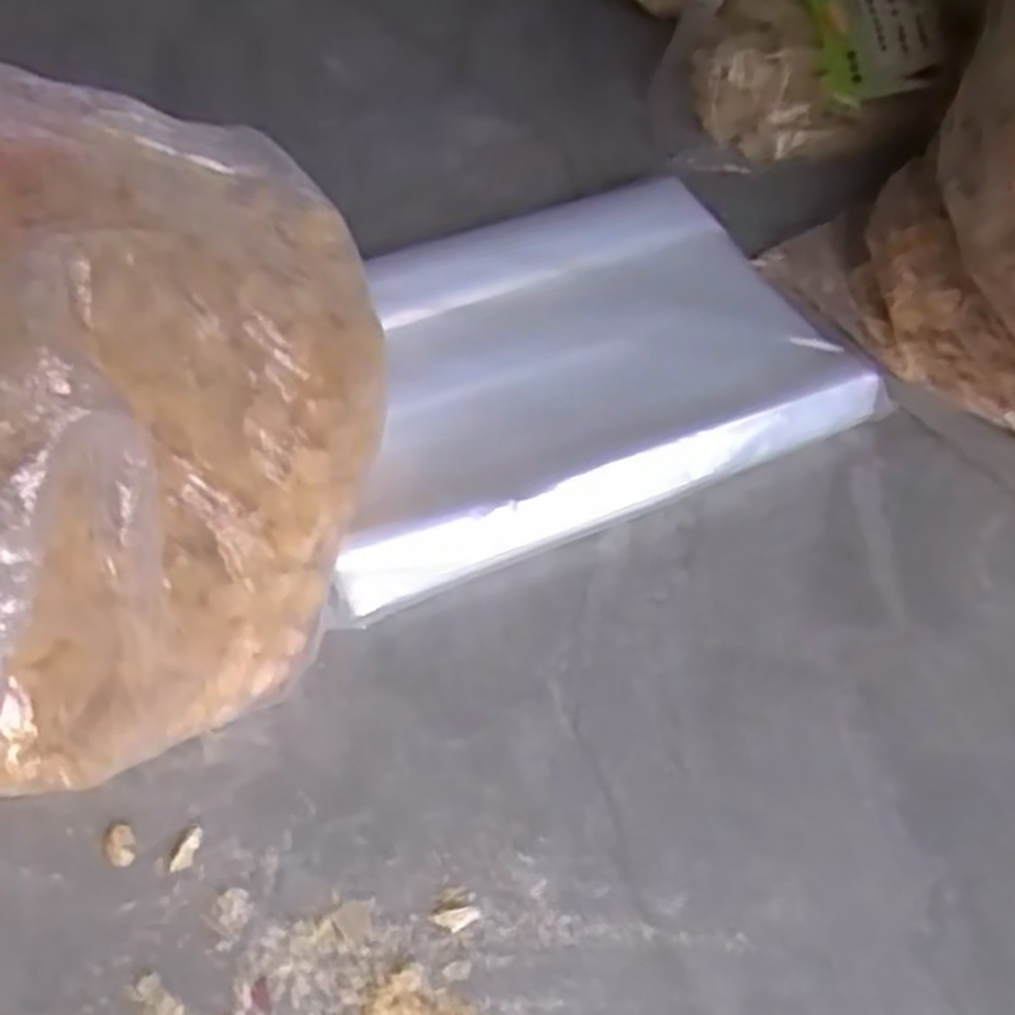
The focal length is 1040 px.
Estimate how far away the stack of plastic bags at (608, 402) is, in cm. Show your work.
Endpoints: (333, 604), (883, 383)
Actual span: about 38.7 cm
Apparent span = sqrt((883 - 333)^2 + (604 - 383)^2) = 593 px
Distance from the camera = focal length * actual span / apparent span = 1040 * 38.7 / 593 = 67.9 cm
